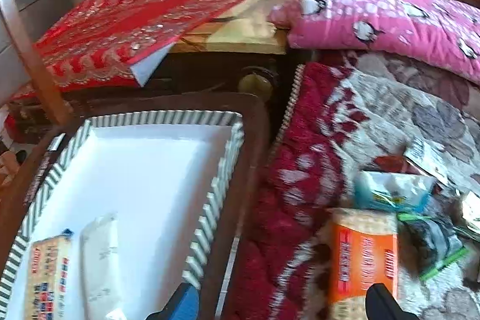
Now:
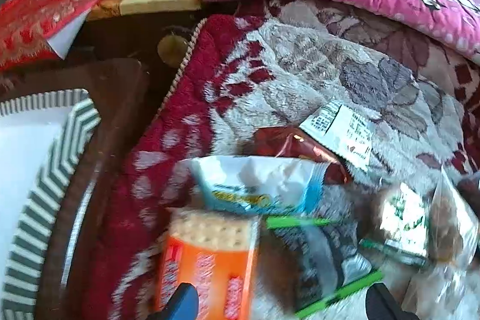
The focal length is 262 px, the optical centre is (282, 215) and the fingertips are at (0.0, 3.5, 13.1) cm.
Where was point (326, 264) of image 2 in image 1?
[440, 240]
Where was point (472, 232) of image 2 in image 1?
out of view
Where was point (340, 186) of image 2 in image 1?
[432, 196]
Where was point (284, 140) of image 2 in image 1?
[402, 164]
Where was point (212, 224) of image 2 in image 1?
[367, 217]
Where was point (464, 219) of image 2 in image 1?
out of view
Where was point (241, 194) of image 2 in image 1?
[389, 196]
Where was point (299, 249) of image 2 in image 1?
[423, 232]
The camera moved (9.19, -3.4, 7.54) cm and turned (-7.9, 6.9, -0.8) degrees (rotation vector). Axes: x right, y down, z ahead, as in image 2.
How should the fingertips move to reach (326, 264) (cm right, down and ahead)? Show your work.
Match in image 1: (440, 240)
Lens distortion: too large to triangulate
Depth ~ 14.7 cm
Right of the camera = (x - centre x) * depth / focal length = (326 - 282) * 14.7 / 262 = 2.5 cm
Down from the camera = (y - centre y) * depth / focal length = (264 - 215) * 14.7 / 262 = 2.7 cm
From the fingertips = (right, down, depth) - fingertips = (2.5, 2.7, 14.7) - (0.0, 3.5, 13.1) = (2.5, -0.8, 1.6) cm
Between the fingers? no
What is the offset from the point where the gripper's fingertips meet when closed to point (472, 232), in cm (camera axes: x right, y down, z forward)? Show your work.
Match in image 1: out of view, so can't triangulate
Depth ~ 16.2 cm
Right of the camera ~ 14.5 cm
Down from the camera ~ 1.3 cm
From the fingertips = (right, down, depth) - fingertips = (14.5, 1.3, 16.2) - (0.0, 3.5, 13.1) = (14.5, -2.2, 3.1) cm
Between the fingers? no
